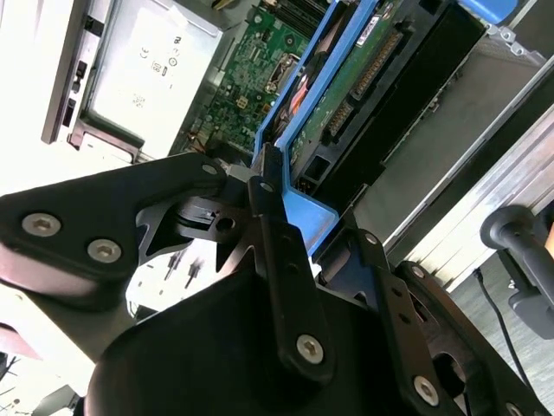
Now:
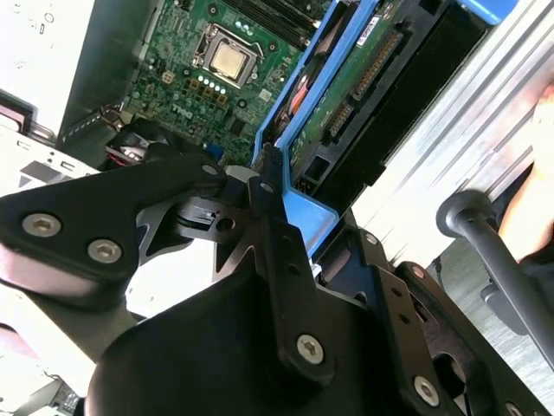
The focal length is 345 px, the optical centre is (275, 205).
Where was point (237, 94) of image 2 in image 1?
hidden
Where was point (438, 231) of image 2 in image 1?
[481, 243]
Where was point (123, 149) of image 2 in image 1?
hidden
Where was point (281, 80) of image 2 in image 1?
hidden
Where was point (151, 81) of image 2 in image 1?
[224, 105]
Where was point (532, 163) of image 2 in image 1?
out of view
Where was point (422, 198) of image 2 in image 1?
[469, 213]
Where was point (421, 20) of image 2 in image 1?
moved
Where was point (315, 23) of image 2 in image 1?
hidden
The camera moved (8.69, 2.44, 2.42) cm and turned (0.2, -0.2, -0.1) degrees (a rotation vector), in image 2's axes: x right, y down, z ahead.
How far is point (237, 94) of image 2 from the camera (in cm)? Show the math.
In image 1: hidden, so can't triangulate
Depth ≈ 41.7 cm
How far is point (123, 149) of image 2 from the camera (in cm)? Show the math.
In image 1: hidden, so can't triangulate
Depth ≈ 32.7 cm
